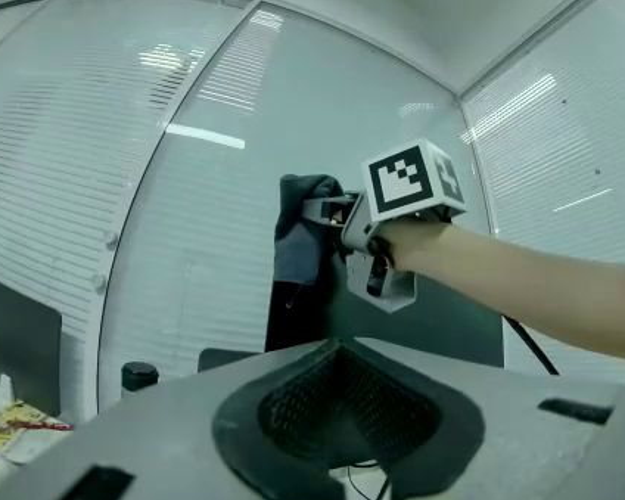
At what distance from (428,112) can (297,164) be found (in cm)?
79.7

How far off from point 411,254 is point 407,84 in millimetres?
1165

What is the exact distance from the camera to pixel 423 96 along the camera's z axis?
3.003 feet

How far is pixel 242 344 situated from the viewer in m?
0.477

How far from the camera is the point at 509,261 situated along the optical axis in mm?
134

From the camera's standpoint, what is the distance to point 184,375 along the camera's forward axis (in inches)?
16.71

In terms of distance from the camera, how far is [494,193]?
2.755 ft

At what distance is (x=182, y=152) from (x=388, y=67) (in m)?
1.062

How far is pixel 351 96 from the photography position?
2.416ft

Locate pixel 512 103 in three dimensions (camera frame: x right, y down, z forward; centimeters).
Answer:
(99.5, -72.5, 71.9)

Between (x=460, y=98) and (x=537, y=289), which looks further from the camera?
(x=460, y=98)

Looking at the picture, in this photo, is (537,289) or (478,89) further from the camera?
(478,89)

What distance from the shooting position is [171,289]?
45.2 cm

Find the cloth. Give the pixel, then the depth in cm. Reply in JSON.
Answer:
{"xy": [301, 224], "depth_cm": 30.4}

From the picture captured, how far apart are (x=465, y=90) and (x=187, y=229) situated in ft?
5.356

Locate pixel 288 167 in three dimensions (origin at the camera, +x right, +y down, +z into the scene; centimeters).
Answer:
(-7.1, -23.0, 59.5)

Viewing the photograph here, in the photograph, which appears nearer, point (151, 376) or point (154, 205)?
point (151, 376)

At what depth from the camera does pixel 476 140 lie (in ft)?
3.091
